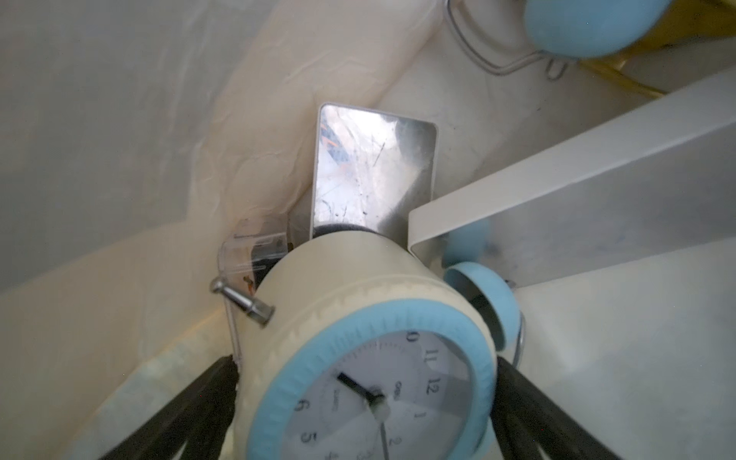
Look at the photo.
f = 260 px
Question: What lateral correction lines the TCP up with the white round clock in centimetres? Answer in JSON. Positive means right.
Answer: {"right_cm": 0.2}

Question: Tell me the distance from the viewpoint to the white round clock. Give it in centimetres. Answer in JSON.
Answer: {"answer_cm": 7.9}

